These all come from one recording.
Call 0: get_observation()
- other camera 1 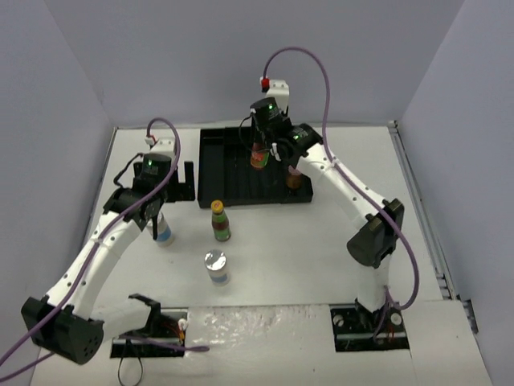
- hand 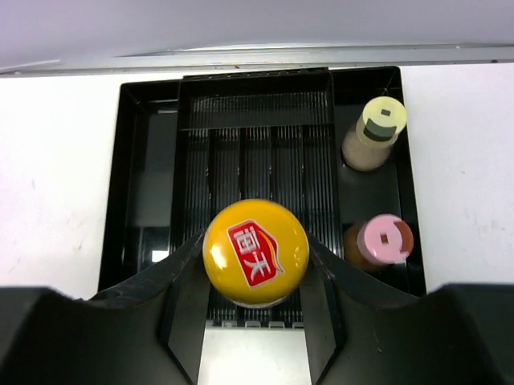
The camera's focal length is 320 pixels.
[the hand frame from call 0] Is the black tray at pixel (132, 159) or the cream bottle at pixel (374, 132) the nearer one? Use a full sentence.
For the black tray at pixel (132, 159) versus the cream bottle at pixel (374, 132), closer to the camera is the cream bottle.
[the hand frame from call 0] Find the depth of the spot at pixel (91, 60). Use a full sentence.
The image puts the spot at pixel (91, 60) at a depth of 0.544 m.
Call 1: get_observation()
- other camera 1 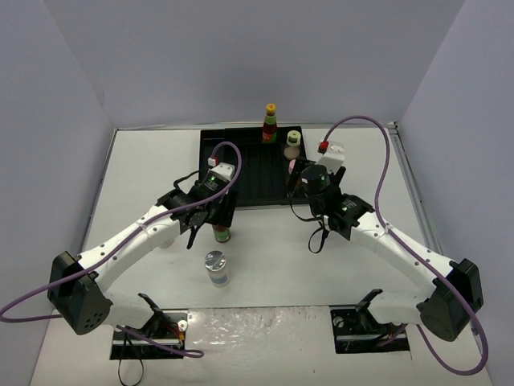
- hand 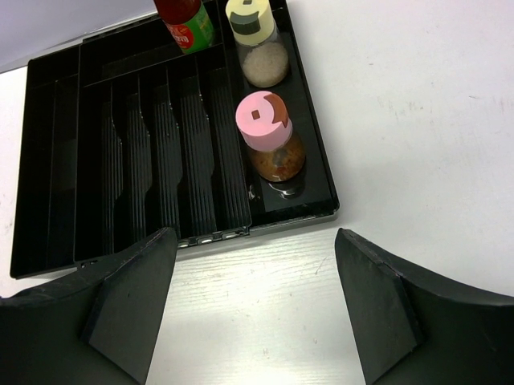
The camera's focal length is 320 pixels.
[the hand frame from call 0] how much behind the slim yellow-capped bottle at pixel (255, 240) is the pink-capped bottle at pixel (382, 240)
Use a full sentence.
The distance from the camera to the pink-capped bottle at pixel (382, 240) exceeds that to the slim yellow-capped bottle at pixel (255, 240) by 0.214 m.
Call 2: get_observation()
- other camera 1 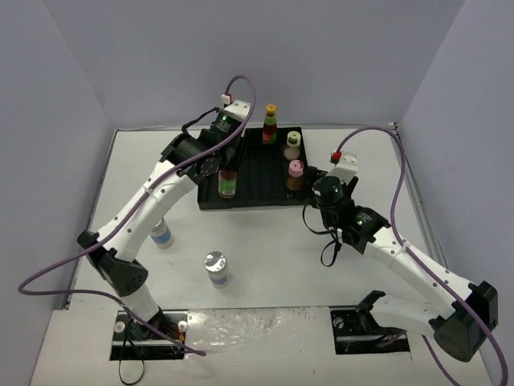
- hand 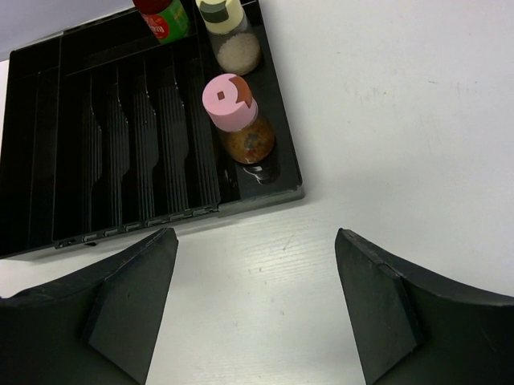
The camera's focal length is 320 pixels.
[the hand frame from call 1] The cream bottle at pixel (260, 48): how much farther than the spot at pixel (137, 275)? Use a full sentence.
From the camera, the cream bottle at pixel (260, 48) is more distant than the spot at pixel (137, 275) by 0.253 m.
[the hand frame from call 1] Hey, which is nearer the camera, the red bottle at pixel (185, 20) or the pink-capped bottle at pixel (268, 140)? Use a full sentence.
Checking the red bottle at pixel (185, 20) against the pink-capped bottle at pixel (268, 140), the one with less depth is the pink-capped bottle.
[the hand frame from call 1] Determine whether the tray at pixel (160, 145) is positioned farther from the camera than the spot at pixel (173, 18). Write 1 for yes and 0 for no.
1
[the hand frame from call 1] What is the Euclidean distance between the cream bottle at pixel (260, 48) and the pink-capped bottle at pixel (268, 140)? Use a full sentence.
From the cream bottle at pixel (260, 48) to the pink-capped bottle at pixel (268, 140) it is 0.133 m.
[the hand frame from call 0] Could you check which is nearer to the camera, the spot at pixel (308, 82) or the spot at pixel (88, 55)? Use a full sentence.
Of the two, the spot at pixel (308, 82) and the spot at pixel (88, 55), the one nearest the camera is the spot at pixel (308, 82).
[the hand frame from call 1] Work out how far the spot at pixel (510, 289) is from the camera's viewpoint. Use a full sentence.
The scene depth at the spot at pixel (510, 289) is 0.295 m.
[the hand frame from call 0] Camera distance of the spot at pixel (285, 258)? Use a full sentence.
Seen from the camera, the spot at pixel (285, 258) lies at a depth of 0.096 m.
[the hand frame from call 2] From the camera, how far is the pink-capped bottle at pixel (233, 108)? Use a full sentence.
The pink-capped bottle at pixel (233, 108) sits 0.298 m from the camera.
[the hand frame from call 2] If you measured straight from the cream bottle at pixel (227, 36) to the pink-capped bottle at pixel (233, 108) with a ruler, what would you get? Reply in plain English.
Straight-line distance, the cream bottle at pixel (227, 36) to the pink-capped bottle at pixel (233, 108): 0.129 m.
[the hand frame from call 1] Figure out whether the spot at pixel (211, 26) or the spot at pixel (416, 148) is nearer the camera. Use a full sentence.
Between the spot at pixel (416, 148) and the spot at pixel (211, 26), the one that comes first in depth is the spot at pixel (416, 148).
